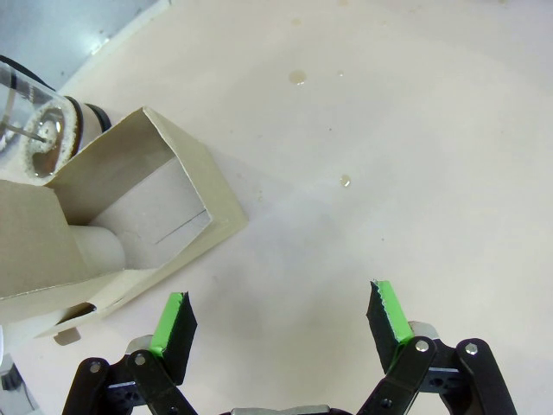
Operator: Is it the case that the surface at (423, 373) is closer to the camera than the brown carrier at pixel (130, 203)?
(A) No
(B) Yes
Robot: B
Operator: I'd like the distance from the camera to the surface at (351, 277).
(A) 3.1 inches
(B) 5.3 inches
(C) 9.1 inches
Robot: C
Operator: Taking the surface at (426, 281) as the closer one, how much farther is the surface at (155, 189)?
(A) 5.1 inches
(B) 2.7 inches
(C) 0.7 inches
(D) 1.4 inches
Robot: D
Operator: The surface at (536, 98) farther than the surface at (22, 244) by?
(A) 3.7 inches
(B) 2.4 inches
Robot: A
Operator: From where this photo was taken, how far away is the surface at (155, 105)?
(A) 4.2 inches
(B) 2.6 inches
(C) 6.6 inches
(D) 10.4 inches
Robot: D
